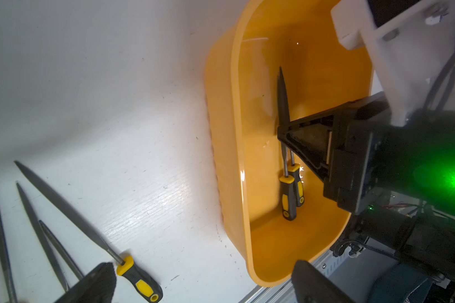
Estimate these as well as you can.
<question>In the gripper frame, how far must I translate up or down so I'm aligned with the shallow yellow plastic tray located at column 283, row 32?</question>
<answer>Up by 11.5cm.</answer>
<question>How far left/right must the TCP travel to sit in line with the black-and-yellow handle located at column 149, row 289?</question>
<answer>Left by 5.6cm.</answer>
<question>How far forward, along the gripper's axis, is the shallow yellow plastic tray from the tips of the jaws?</question>
<answer>Roughly 17.0cm.</answer>
<question>How far left or right of the fingertips is the shallow yellow plastic tray?</question>
<answer>Right by 8.2cm.</answer>
